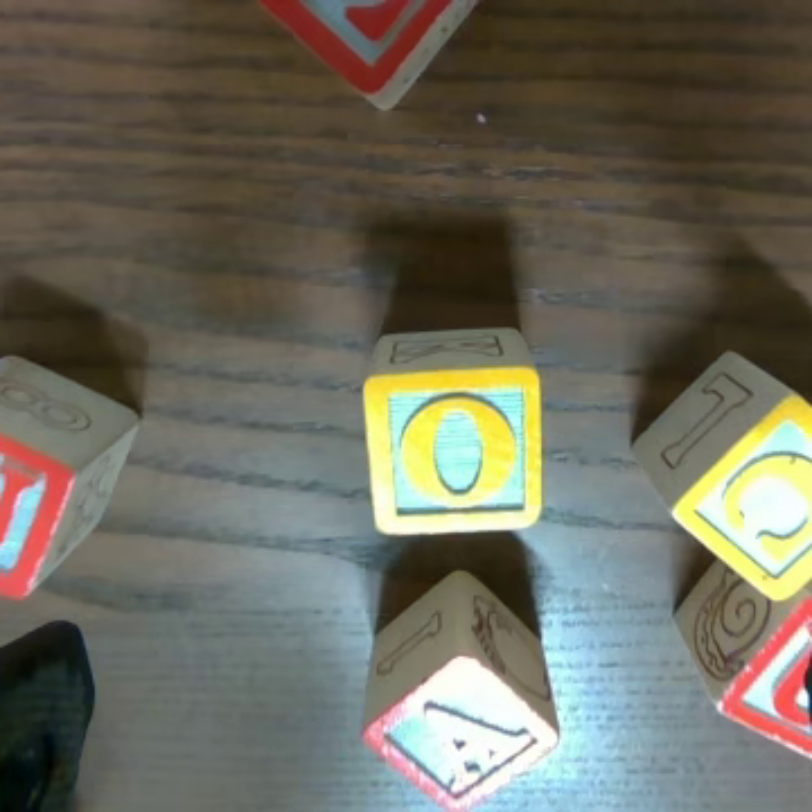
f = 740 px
Shifting the gripper to the camera's left: is that moving closer to the red-faced cube near [749, 634]?
=> no
Would a small move of the gripper to the camera's left take it farther from the red-faced cube near [749, 634]?
=> yes
After a quarter turn clockwise of the image, which of the red-faced cube near [749, 634] or the block near [14, 440] lies closer to the left edge?
=> the red-faced cube
Which direction in the picture, left or right, would the block near [14, 440] travel if it were pushed directly away from the gripper?
=> left
Swiping the block near [14, 440] toward the gripper: left or right, from the camera's view?
=> right
